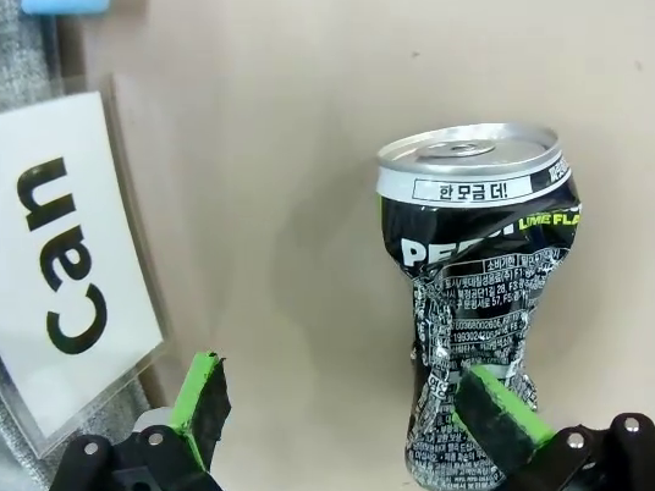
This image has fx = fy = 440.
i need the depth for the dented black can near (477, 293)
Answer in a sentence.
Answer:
From the lens, the dented black can near (477, 293) is about 119 mm away.
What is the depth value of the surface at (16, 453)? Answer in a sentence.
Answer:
The surface at (16, 453) lies at roughly 118 mm from the camera.
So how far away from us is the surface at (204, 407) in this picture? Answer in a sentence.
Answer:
The surface at (204, 407) sits 115 mm from the camera.
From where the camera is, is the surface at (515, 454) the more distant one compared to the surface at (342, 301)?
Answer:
No.
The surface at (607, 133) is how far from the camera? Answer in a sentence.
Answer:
By my estimate, the surface at (607, 133) is 139 mm from the camera.
